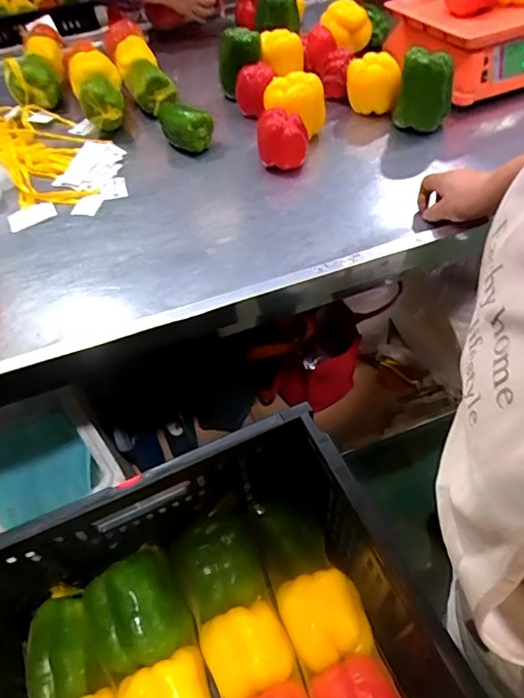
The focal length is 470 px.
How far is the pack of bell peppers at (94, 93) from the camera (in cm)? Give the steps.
Edge pixels: (74, 44), (120, 128)
Physical span: about 19.3 cm
Span in the image = sqrt((120 - 74)^2 + (128 - 44)^2) = 96 px
Depth = focal length * physical span / span in the image = 470 * 19.3 / 96 = 94.5 cm
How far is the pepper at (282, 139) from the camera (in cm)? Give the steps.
Edge pixels: (281, 108), (281, 171)
Physical span: about 10.3 cm
Span in the image = 171 - 108 = 63 px
Depth = focal length * physical span / span in the image = 470 * 10.3 / 63 = 76.8 cm
